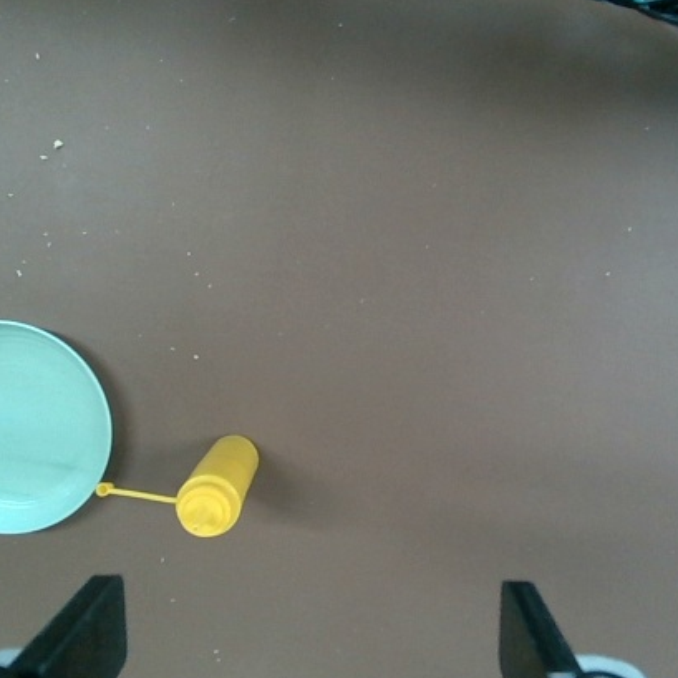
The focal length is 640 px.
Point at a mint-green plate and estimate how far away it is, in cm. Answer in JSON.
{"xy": [0, 411], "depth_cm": 59.9}
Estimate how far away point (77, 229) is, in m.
0.588
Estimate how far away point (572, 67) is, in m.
0.584
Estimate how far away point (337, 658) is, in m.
0.636
